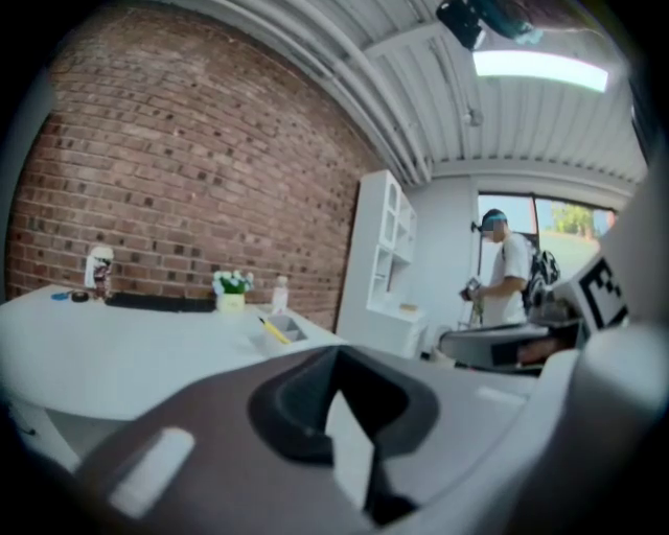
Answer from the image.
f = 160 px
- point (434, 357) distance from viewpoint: 1192 mm
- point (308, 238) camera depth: 1026 mm
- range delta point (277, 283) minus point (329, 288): -560 mm
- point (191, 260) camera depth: 548 mm
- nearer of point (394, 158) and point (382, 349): point (382, 349)
